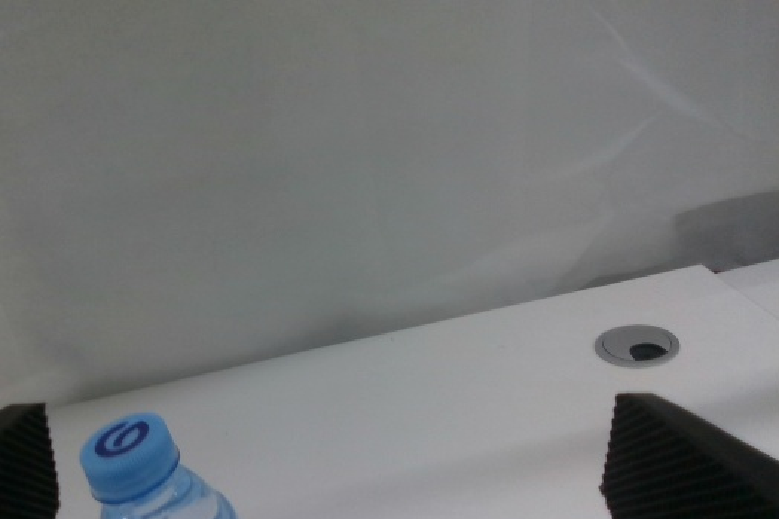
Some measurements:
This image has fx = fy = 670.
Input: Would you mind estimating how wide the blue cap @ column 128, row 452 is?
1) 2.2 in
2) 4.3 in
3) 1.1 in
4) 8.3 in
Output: 3
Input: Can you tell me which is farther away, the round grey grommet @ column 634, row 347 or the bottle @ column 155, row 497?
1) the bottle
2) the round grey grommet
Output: 2
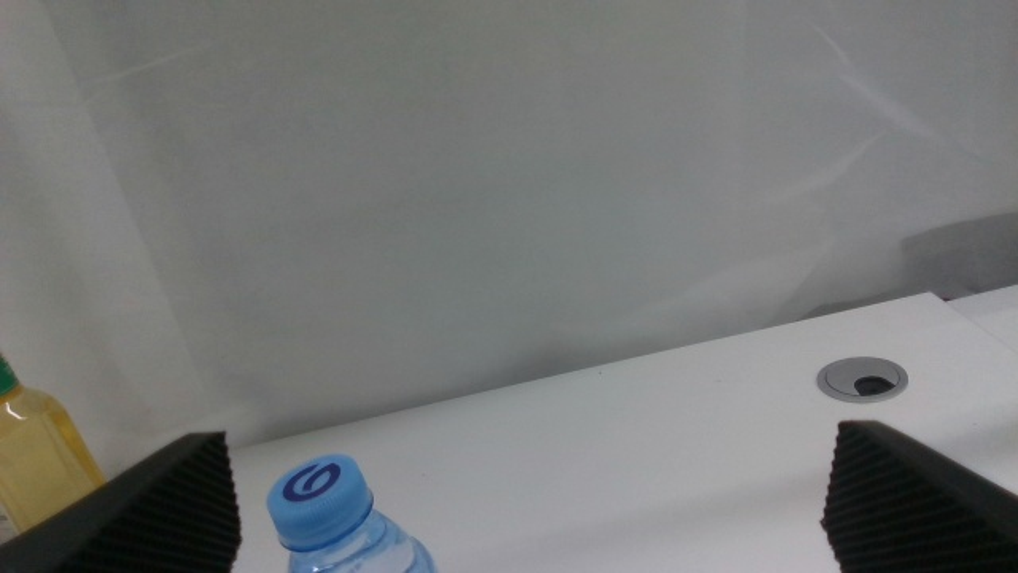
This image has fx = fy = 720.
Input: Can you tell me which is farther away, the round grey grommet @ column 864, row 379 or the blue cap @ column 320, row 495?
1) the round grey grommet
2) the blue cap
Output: 1
